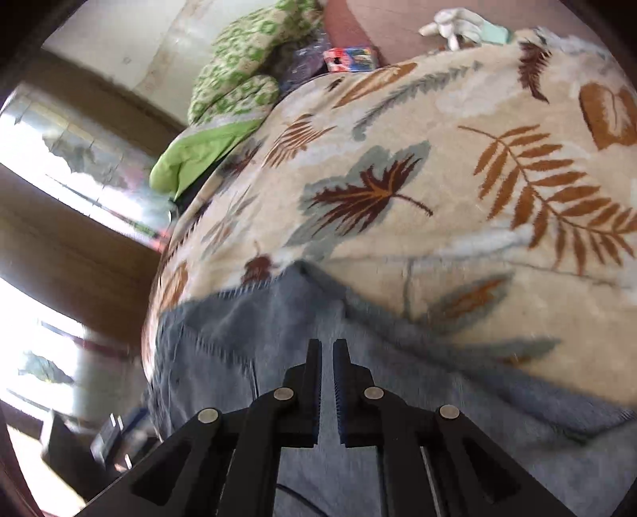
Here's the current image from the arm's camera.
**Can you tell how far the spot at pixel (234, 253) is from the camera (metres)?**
0.301 metres

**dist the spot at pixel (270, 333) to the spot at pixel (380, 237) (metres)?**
0.110 metres

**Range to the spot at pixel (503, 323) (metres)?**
0.104 metres

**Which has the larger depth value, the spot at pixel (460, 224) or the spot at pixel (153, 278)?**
the spot at pixel (153, 278)

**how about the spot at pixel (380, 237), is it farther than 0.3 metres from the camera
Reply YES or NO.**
NO

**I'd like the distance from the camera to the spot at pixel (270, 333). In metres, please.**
0.181 metres

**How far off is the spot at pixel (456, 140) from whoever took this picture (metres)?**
0.166 metres

